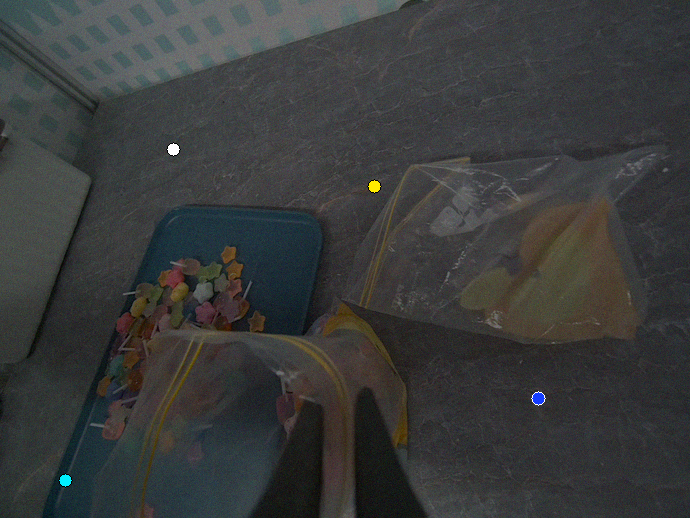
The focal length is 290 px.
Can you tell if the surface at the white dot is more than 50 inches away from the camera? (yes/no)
no
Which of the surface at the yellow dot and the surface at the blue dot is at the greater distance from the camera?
surface at the yellow dot
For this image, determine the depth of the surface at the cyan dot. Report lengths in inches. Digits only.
13.0
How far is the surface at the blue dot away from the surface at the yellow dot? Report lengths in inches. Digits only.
9.4
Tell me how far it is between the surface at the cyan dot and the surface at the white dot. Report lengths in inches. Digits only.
17.5
